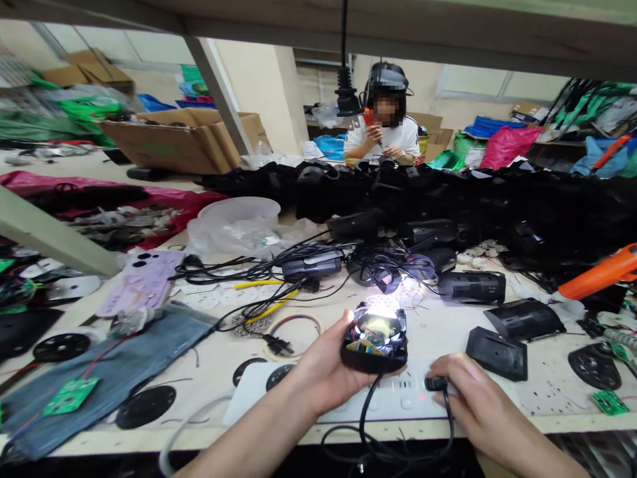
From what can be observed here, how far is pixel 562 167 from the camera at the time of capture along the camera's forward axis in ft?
6.840

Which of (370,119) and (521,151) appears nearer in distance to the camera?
(370,119)

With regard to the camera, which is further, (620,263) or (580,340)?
(580,340)

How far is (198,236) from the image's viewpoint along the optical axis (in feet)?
1.707

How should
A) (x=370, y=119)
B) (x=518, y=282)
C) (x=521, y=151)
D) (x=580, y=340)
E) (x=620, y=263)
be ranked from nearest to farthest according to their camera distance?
(x=620, y=263), (x=580, y=340), (x=518, y=282), (x=370, y=119), (x=521, y=151)

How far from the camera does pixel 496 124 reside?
1783 millimetres

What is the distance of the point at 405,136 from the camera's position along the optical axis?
1074 millimetres

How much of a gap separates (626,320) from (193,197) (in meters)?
1.066

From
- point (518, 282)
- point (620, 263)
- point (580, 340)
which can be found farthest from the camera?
point (518, 282)

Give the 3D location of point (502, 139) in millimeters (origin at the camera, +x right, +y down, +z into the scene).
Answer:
(1745, -1290, 1595)

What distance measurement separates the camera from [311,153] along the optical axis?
1900mm

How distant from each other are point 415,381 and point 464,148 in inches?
120.51

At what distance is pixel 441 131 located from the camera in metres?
2.248

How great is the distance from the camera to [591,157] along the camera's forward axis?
1374 millimetres

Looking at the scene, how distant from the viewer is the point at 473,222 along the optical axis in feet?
1.572

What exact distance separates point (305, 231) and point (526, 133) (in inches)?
99.52

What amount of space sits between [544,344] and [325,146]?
6.993 ft

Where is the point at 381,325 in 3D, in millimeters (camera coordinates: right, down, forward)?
(82, 152, 266)

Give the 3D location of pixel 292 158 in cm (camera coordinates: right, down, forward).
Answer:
(-10.1, -47.9, 102.5)

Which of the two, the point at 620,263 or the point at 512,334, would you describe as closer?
the point at 620,263

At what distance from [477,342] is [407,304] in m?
0.139

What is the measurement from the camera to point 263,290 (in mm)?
472

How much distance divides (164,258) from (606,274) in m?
0.766
